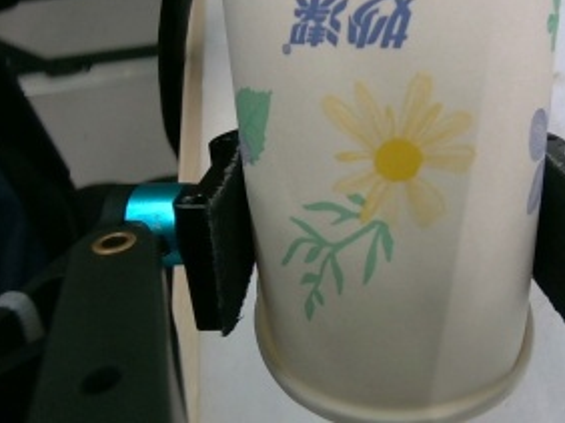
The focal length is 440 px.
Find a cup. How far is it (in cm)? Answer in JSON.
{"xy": [391, 37], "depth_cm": 6.4}
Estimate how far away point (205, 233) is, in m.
0.078
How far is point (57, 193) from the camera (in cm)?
33.5
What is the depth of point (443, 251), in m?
0.075
